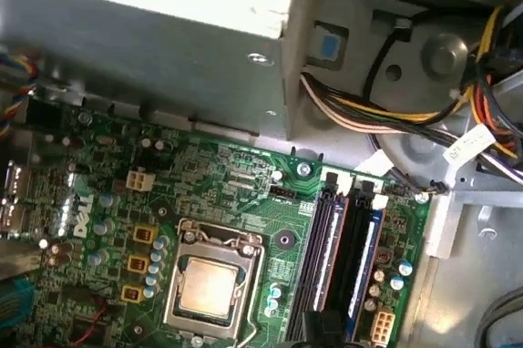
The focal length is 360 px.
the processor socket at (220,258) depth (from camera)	212mm
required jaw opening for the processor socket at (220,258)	50mm
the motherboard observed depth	213mm
